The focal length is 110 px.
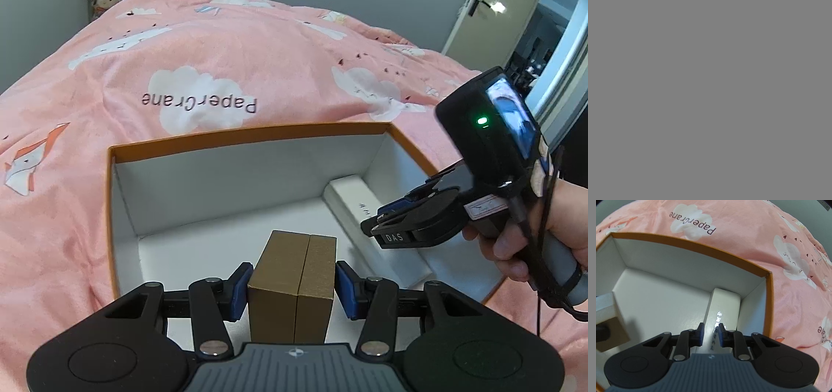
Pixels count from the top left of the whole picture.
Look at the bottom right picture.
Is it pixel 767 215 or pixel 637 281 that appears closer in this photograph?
pixel 637 281

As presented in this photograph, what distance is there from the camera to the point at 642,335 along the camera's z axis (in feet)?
0.567

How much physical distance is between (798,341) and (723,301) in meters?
0.191

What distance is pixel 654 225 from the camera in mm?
235

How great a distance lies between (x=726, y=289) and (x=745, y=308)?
0.047 meters

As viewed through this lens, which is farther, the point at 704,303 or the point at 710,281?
the point at 704,303

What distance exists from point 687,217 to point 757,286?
0.905 ft

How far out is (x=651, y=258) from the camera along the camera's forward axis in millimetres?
164

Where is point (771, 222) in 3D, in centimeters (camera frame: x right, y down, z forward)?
(19.4, -25.0, 25.7)

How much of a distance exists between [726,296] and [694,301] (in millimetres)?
64

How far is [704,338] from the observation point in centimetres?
16.6

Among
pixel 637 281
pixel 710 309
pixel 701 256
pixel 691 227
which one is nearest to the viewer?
pixel 701 256

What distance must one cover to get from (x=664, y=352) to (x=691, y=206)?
14.22 inches

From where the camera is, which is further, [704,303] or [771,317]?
[704,303]

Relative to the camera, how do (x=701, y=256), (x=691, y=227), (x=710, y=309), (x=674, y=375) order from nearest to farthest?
(x=674, y=375) → (x=701, y=256) → (x=710, y=309) → (x=691, y=227)

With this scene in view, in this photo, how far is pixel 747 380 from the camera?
0.037 metres

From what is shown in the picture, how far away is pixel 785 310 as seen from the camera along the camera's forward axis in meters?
0.210

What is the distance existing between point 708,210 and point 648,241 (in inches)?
8.52

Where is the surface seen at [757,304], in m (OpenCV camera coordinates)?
(0.064, 0.007, 0.144)

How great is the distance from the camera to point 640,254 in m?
0.158

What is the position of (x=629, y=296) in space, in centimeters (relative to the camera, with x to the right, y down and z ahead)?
(-18.1, -0.6, 19.1)

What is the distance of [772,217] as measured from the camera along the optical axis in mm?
263

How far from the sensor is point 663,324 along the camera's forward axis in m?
0.189
